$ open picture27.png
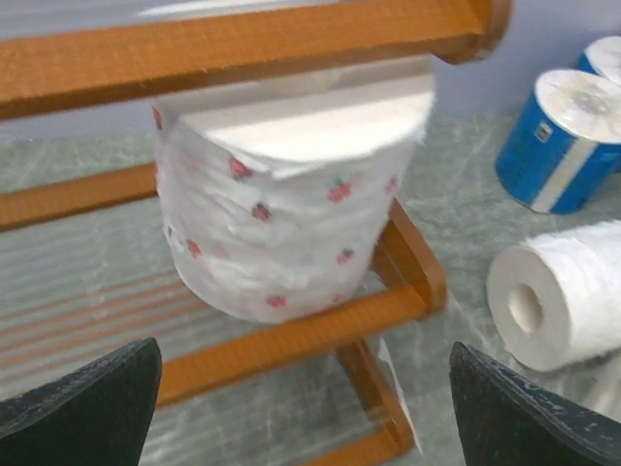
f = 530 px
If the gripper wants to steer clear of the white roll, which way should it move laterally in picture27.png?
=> left
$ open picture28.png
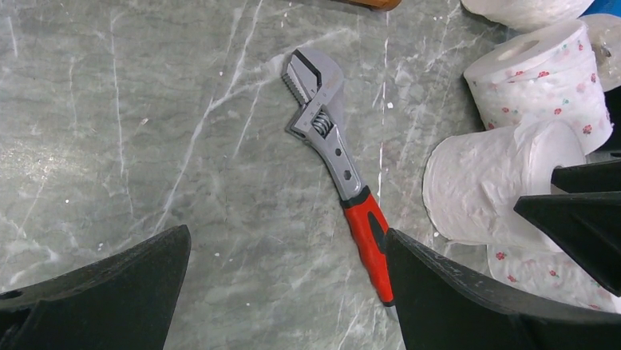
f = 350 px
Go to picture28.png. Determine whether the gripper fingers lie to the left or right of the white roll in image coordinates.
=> left
